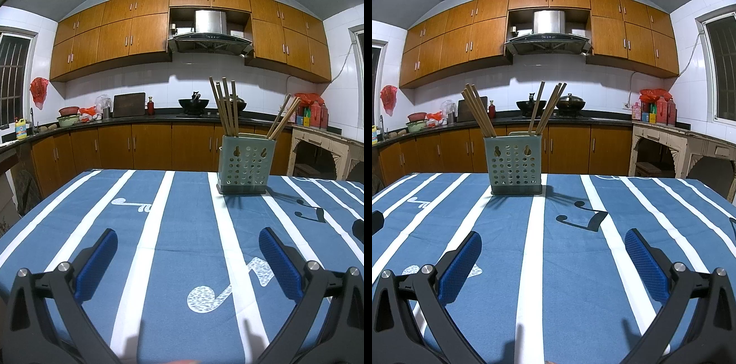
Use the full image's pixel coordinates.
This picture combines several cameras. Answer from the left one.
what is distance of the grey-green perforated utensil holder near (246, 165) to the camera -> 15.3 in
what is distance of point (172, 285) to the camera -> 7.3 in
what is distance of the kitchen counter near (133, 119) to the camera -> 60.4 in
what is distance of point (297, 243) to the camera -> 9.4 in
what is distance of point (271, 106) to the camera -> 71.8 in
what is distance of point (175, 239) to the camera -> 10.6 in
